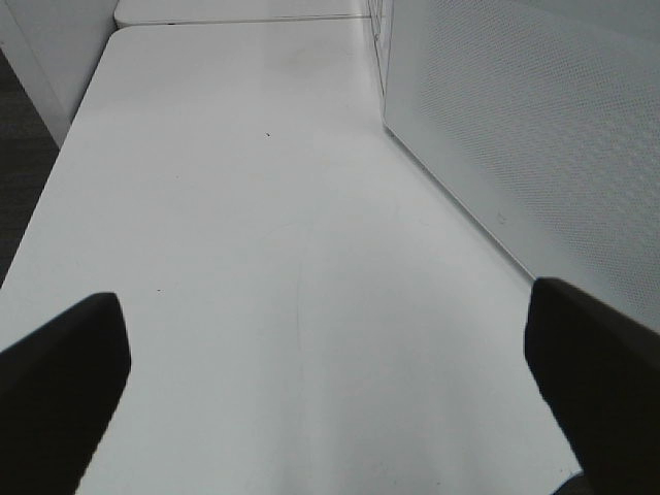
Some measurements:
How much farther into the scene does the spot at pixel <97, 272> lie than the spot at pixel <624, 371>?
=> About 33.9 centimetres
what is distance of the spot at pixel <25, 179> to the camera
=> About 143.9 centimetres
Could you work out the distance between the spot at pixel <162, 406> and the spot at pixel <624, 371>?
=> About 32.5 centimetres
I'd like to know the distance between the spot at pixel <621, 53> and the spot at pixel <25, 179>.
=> About 154.2 centimetres
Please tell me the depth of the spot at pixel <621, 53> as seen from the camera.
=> About 26.4 centimetres
